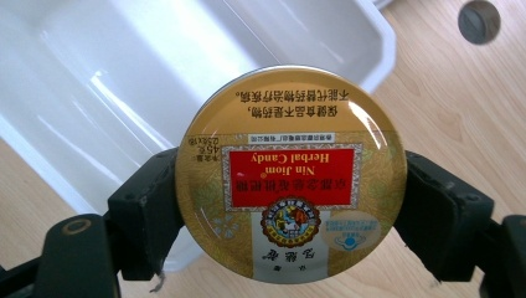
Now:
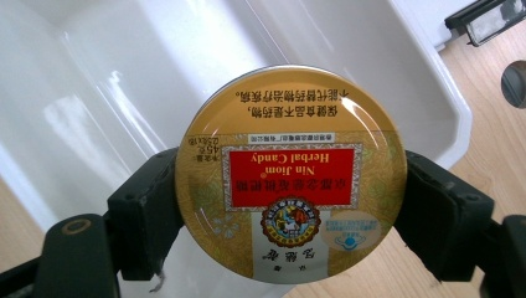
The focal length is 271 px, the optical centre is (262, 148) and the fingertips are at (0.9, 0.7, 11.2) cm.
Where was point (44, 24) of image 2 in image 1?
[22, 24]
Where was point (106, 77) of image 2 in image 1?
[92, 75]
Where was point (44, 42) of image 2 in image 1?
[27, 42]
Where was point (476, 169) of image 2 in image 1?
[444, 107]
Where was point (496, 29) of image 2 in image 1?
out of view
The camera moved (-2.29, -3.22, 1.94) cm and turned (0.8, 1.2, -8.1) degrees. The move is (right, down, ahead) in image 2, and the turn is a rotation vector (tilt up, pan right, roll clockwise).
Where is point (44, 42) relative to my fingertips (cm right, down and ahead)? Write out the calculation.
Match in image 1: (27, 42)
Lens distortion: small
With the camera's turn undone = (27, 42) rotated by (-0.8, -1.2, 8.1) degrees = (36, 12)
Parallax in y = 12 - 42 = -30 px
Pixels from centre = 12 - 148 = -136 px
Depth = (focal length × move down - pixels from centre × move ahead) / parallax = (271 × (-3.22) - (-136) × 1.94) / (-30) = (-872.62 - (-263.84)) / (-30) = -608.78 / (-30) = 20.3 cm
Right of the camera ≈ -16.6 cm
Down from the camera ≈ -8.0 cm
From the fingertips = (right, down, depth) - fingertips = (-16.6, -8.0, 20.3) - (0.9, 0.7, 11.2) = (-17.5, -8.7, 9.1) cm
Between the fingers? no
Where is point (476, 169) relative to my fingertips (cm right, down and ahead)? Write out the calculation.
Match in image 1: (444, 107)
Lens distortion: small
With the camera's turn undone = (444, 107) rotated by (-0.8, -1.2, 8.1) degrees = (439, 137)
Parallax in x = 439 - 476 = -37 px
Pixels from centre = 439 - 262 = 177 px
Depth = (focal length × move right - pixels from centre × move ahead) / parallax = (271 × (-2.29) - 177 × 1.94) / (-37) = (-620.59 - 343.38) / (-37) = -963.97 / (-37) = 26.1 cm
Right of the camera ≈ 20.9 cm
Down from the camera ≈ 2.0 cm
From the fingertips = (right, down, depth) - fingertips = (20.9, 2.0, 26.1) - (0.9, 0.7, 11.2) = (20.0, 1.3, 14.9) cm
Between the fingers? no
